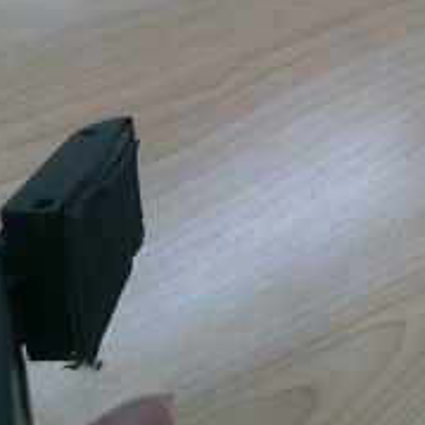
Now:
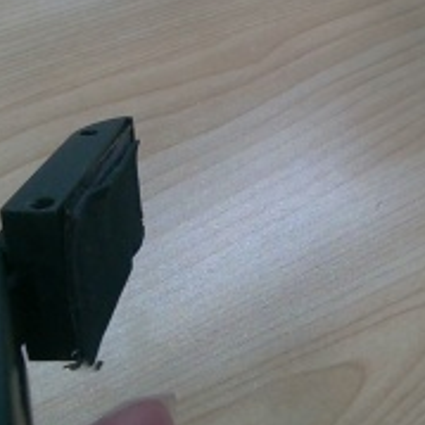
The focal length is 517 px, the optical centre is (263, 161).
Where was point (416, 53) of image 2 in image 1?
[376, 74]
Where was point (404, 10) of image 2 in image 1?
[365, 31]
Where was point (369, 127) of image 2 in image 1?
[327, 149]
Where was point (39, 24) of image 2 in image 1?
[0, 52]
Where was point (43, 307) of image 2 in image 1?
on the gripper
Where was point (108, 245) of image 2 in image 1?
on the gripper
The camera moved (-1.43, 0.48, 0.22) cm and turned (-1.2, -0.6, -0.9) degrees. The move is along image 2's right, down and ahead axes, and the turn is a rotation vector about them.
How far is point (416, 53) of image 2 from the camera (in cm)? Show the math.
Same point in image 1: (376, 74)
Lens distortion: small
Without the rotation = (376, 74) rotated by (1.2, 0.6, 0.9) degrees = (384, 64)
Shift in x = 384 - 416 = -32 px
Pixels from centre = 384 - 263 = 121 px
Depth = (focal length × move right - pixels from centre × move ahead) / shift = (517 × (-1.43) - 121 × 0.22) / (-32) = (-739.31 - 26.62) / (-32) = -765.93 / (-32) = 23.9 cm
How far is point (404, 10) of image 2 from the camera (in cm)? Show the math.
Same point in image 1: (365, 31)
Lens distortion: small
Without the rotation = (365, 31) rotated by (1.2, 0.6, 0.9) degrees = (373, 21)
Shift in x = 373 - 404 = -31 px
Pixels from centre = 373 - 263 = 110 px
Depth = (focal length × move right - pixels from centre × move ahead) / shift = (517 × (-1.43) - 110 × 0.22) / (-31) = (-739.31 - 24.2) / (-31) = -763.51 / (-31) = 24.6 cm
